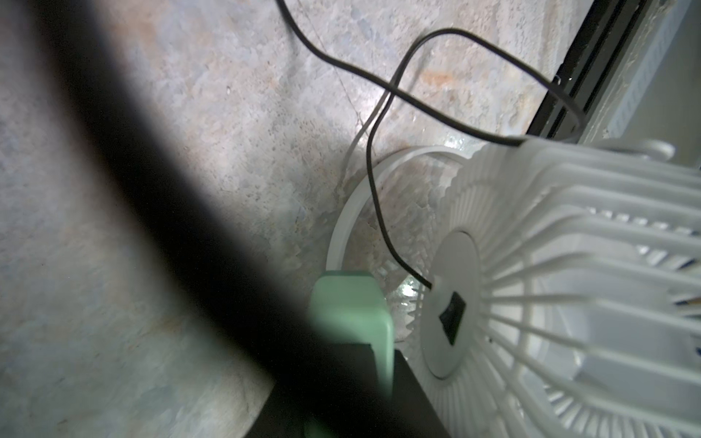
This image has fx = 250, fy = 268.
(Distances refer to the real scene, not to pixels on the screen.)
As the crow flies, the spot at 290,95 to the spot at 83,375 is 0.137 metres.
The photo places the spot at 270,95 at a depth of 0.108 metres.
Weighing the spot at 467,50 against the spot at 290,95 for camera distance, the nearer is the spot at 290,95.
From where the picture was taken, the spot at 412,140 is about 0.147 metres away.
From where the picture was taken, the spot at 125,210 is about 0.091 metres away.
Between the spot at 83,375 and the spot at 489,36, the one lying at greater depth is the spot at 489,36.
The spot at 412,140 and the spot at 125,210 are 0.140 metres apart.
